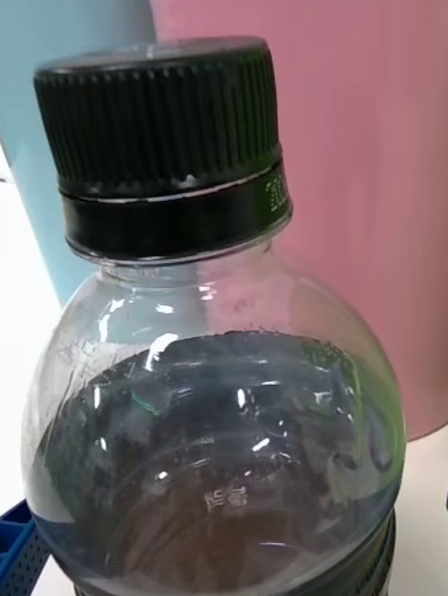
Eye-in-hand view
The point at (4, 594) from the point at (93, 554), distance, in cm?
about 4 cm

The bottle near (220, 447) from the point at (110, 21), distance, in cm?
about 24 cm

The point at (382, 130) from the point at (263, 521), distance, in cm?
about 13 cm

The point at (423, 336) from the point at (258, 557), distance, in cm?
about 16 cm

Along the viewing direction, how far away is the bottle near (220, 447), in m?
about 0.07 m

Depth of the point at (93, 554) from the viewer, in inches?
about 3 in

